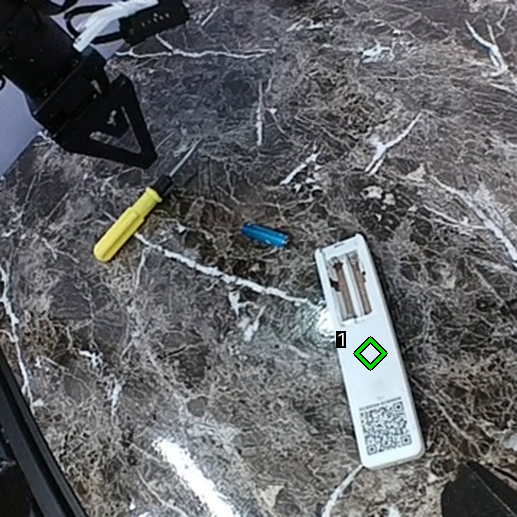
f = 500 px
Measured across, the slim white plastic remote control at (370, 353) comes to 0.04 metres.
